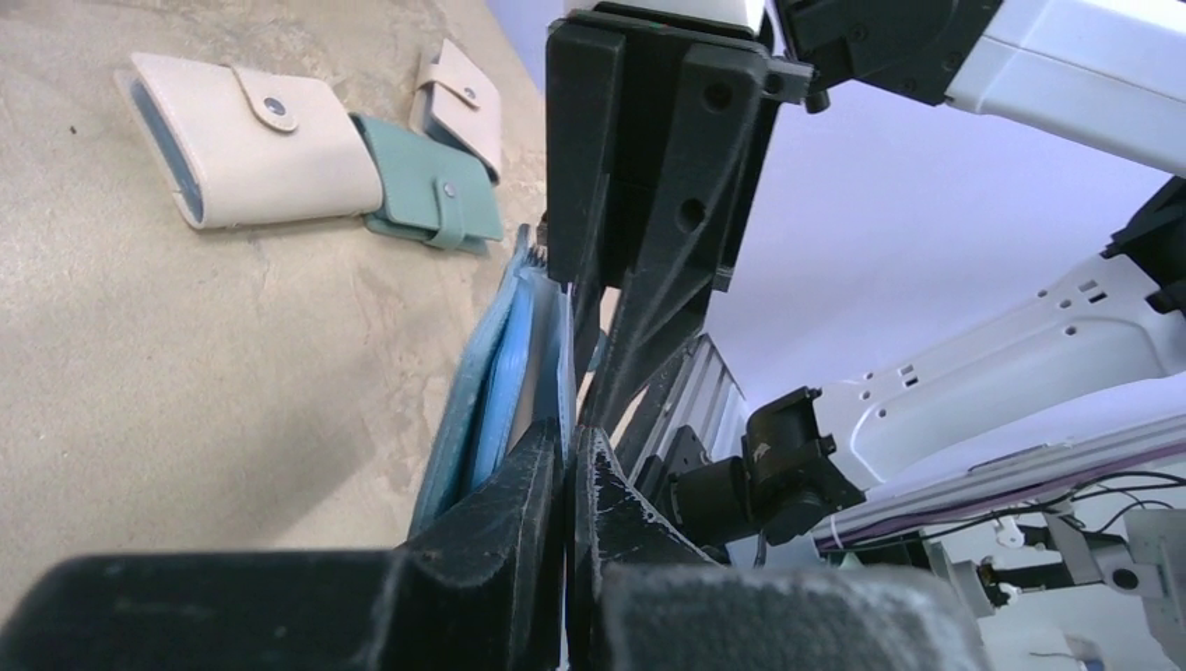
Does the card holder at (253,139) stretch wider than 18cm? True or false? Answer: false
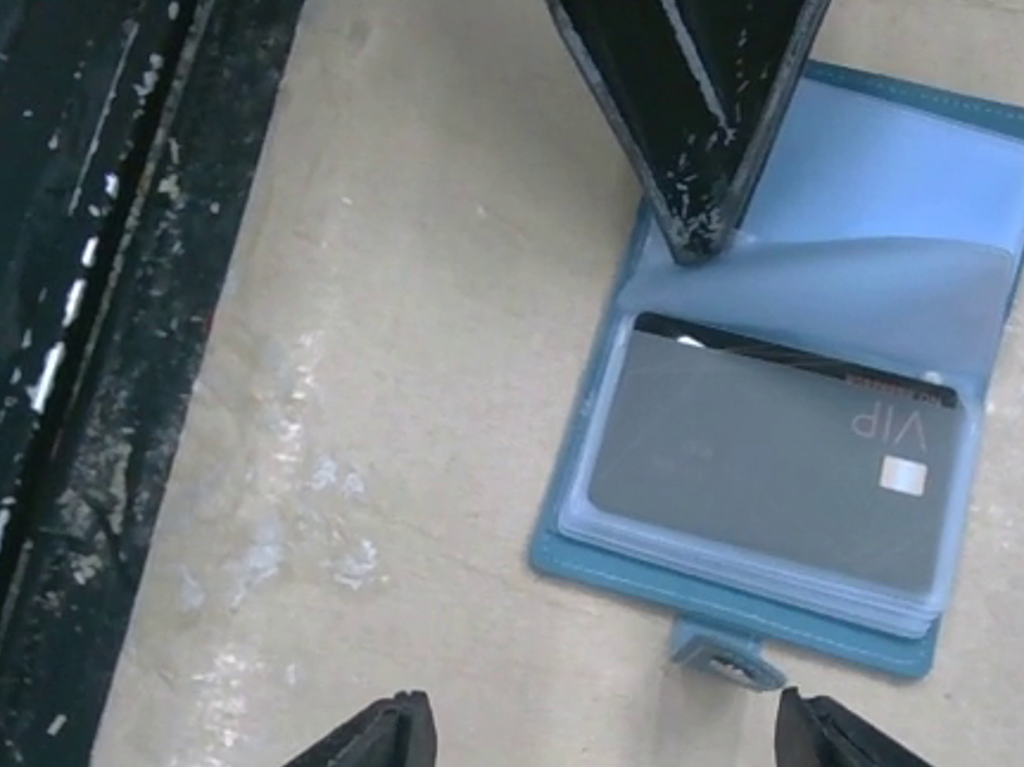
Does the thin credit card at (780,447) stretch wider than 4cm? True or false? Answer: true
